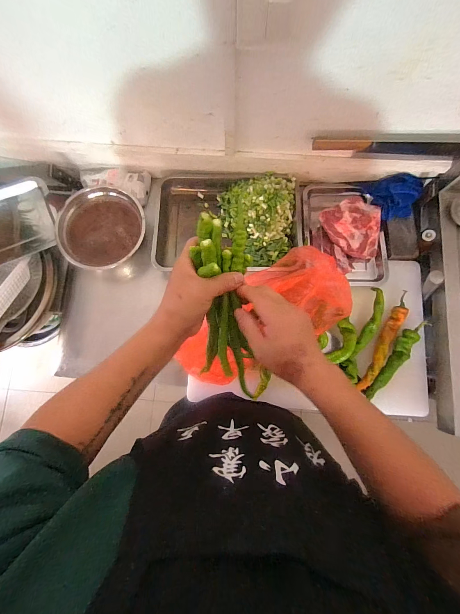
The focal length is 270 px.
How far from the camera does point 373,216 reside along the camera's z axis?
679 millimetres

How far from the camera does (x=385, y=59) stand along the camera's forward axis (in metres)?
0.459

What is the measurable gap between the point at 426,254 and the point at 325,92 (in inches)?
19.69

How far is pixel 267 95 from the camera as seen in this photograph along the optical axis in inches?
20.89

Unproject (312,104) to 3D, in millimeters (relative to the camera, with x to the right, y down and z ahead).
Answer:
(166, -407, 546)

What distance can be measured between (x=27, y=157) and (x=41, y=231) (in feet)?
0.670

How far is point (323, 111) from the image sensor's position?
1.832ft

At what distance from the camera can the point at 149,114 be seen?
602 millimetres

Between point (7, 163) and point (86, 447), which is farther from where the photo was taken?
point (7, 163)

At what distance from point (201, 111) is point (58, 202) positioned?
1.529ft

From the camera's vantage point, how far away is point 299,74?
0.490 metres

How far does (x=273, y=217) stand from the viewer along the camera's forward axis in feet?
2.371

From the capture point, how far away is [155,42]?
45.1 centimetres

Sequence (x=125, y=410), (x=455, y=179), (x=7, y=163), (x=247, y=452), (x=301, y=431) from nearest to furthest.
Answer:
(x=247, y=452) → (x=125, y=410) → (x=301, y=431) → (x=455, y=179) → (x=7, y=163)

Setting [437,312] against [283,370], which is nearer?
[283,370]

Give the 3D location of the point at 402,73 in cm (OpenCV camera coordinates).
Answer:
(30.7, -41.5, 48.1)

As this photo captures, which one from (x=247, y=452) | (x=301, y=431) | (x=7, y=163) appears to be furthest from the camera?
(x=7, y=163)

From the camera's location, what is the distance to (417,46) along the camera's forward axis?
1.449 feet

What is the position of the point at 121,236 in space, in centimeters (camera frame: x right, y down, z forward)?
(-30.3, -19.6, 75.6)

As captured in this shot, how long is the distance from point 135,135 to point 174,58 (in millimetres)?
228

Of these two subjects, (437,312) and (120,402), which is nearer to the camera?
(120,402)

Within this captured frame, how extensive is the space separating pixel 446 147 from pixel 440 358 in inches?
20.42

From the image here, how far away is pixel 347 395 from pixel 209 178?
0.700 metres
